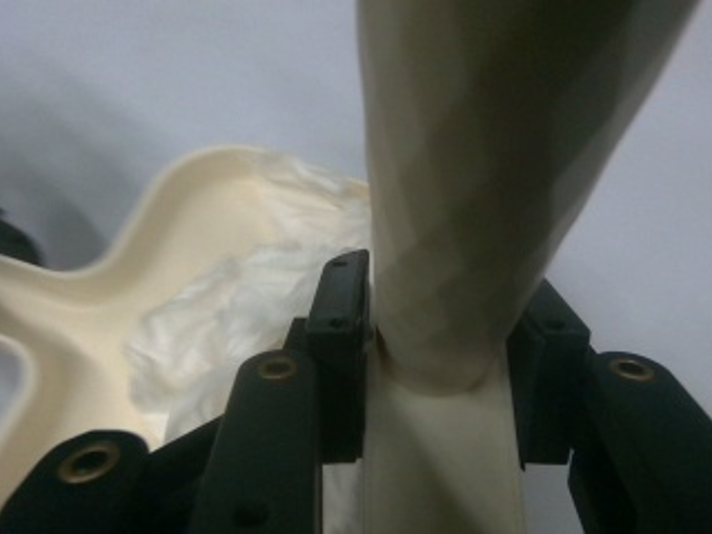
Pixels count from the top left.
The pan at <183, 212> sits twenty centimetres from the camera.
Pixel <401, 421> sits eight centimetres from the camera.
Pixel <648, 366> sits seven centimetres from the camera.
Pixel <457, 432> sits eight centimetres from the camera.
